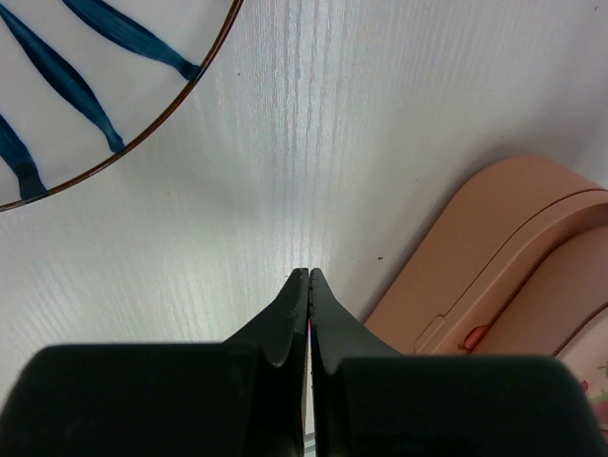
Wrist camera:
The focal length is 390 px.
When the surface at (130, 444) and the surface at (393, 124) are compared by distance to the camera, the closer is the surface at (130, 444).
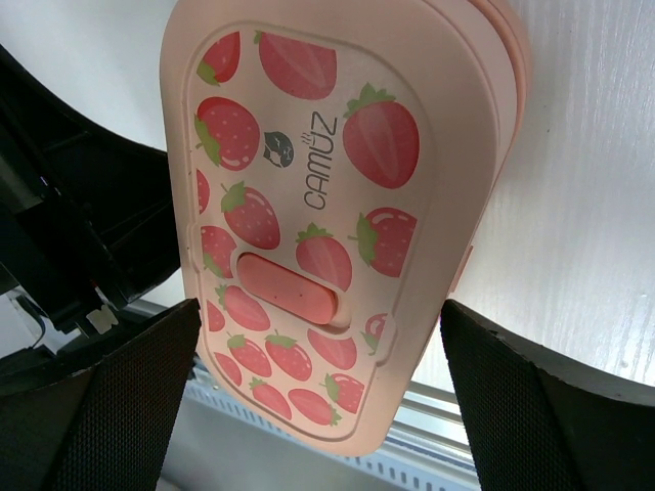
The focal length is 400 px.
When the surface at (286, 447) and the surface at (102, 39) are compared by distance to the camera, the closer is the surface at (102, 39).
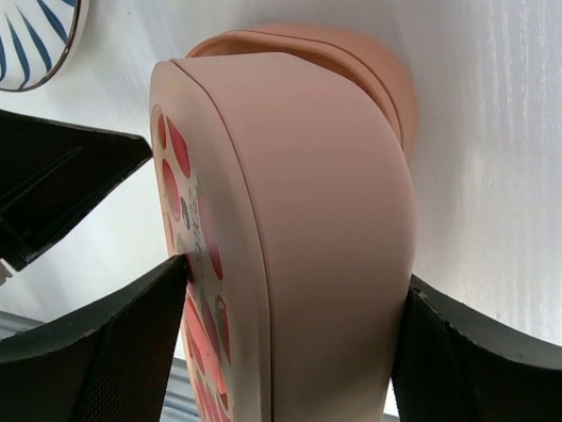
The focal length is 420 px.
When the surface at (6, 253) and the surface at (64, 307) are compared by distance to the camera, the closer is the surface at (6, 253).
